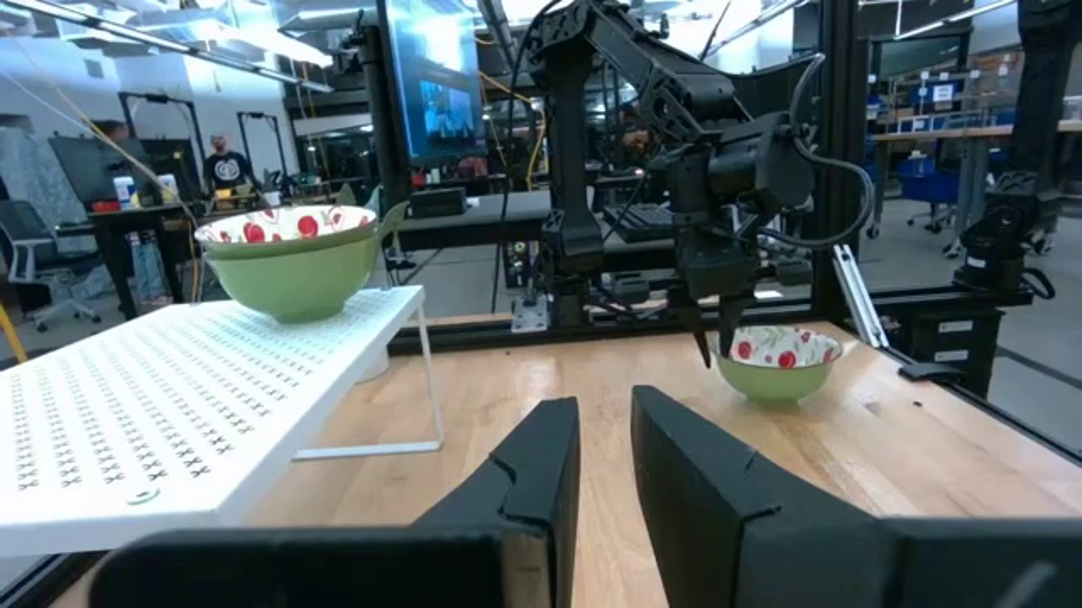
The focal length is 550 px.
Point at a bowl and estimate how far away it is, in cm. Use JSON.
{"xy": [761, 369], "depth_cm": 48.7}
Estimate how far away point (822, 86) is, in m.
0.671
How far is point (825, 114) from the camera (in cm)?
67.5
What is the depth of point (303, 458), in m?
0.508
